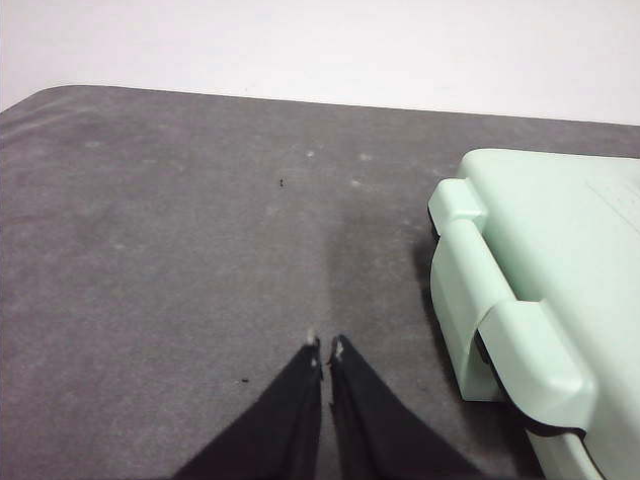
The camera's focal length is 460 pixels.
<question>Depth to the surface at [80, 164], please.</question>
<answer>roughly 18.2in</answer>
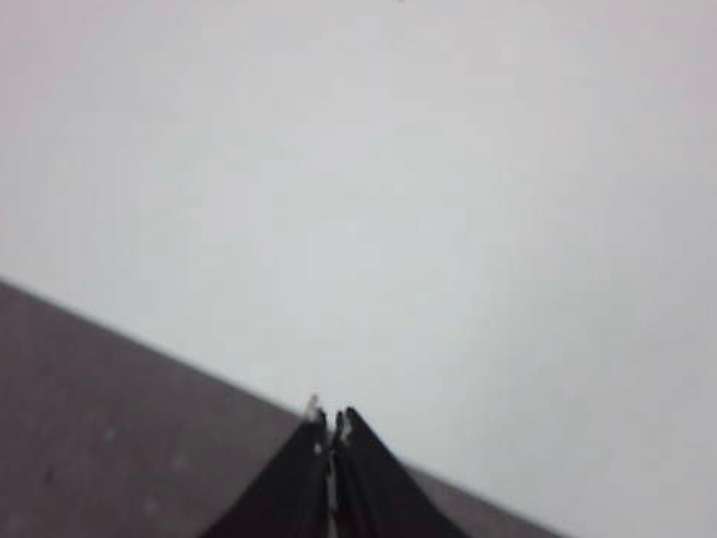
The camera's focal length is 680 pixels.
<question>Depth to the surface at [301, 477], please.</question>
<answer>roughly 3.7in</answer>
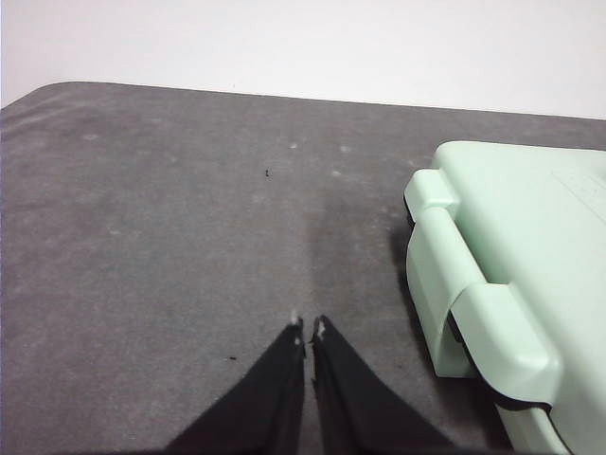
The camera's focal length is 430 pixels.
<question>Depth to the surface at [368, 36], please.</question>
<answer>roughly 25.5in</answer>
